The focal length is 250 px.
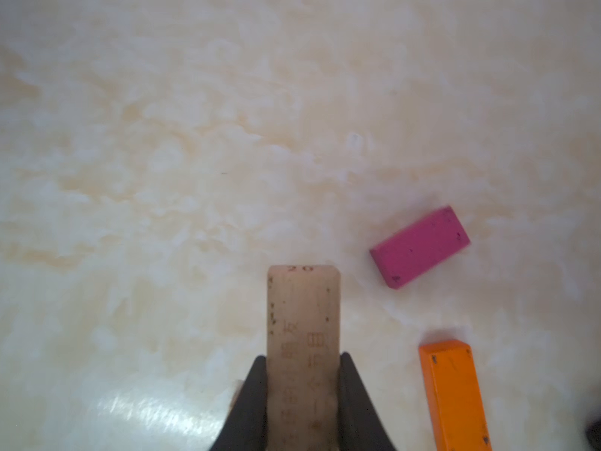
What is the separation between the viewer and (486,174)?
0.646ft

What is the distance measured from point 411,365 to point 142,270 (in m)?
0.197

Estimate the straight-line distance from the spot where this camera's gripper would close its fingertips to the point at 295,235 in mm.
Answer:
98

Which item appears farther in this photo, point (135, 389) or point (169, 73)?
point (169, 73)

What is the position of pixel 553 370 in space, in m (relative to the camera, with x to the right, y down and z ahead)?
(0.179, 0.096, 0.183)

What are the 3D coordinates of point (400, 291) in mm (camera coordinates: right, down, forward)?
(71, 44, 182)

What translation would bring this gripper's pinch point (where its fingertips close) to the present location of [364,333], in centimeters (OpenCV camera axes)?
(4.6, 1.9, 8.2)

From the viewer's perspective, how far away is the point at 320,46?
0.659 feet

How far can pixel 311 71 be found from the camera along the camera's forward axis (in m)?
0.198

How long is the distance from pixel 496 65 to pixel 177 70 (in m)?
0.254

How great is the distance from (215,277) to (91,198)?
103 mm

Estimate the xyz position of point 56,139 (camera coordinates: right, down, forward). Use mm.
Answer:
(-178, -58, 180)

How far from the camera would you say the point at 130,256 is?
0.174 m

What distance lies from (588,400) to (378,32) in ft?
0.973

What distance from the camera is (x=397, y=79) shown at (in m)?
0.202

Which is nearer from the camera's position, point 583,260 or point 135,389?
point 135,389

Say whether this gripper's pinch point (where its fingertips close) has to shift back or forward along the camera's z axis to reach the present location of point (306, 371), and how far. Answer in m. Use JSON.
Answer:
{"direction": "back", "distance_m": 0.018}

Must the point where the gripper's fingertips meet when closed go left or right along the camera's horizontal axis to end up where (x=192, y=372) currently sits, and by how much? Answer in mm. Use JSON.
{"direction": "left", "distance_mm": 71}

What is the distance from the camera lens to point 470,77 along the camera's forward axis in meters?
0.205

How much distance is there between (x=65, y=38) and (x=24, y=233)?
5.52 inches

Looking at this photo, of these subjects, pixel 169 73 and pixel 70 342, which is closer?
pixel 70 342

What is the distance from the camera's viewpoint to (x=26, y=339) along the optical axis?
0.164 meters

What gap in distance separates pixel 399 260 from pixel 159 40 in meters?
0.235

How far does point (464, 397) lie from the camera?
0.533 ft

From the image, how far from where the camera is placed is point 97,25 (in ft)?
0.630
